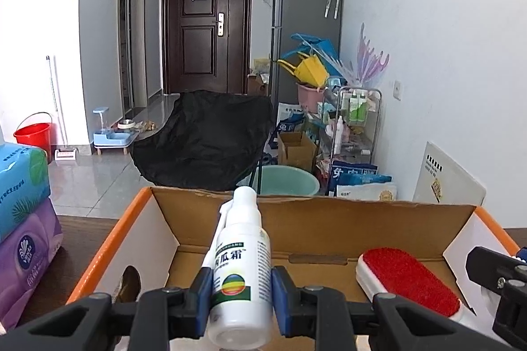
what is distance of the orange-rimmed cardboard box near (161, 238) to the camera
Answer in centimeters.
About 29.3 cm from the camera.

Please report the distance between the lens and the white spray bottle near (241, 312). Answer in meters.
It's about 0.121 m away.

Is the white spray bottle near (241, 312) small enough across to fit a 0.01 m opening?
No.

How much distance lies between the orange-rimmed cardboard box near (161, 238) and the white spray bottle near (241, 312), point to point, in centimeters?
The distance is about 18.7 cm.

